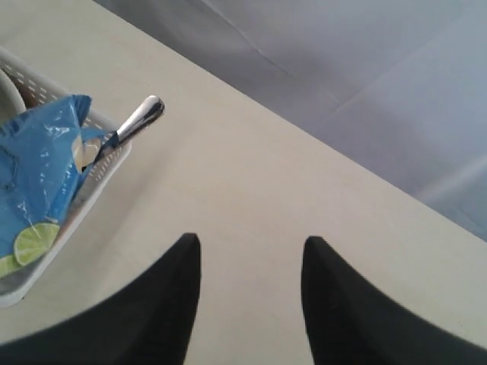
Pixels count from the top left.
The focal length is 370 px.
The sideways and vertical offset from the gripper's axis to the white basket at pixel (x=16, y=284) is 13.3 centimetres left and 6.9 centimetres down.
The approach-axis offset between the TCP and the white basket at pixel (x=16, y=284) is 8.5 centimetres.
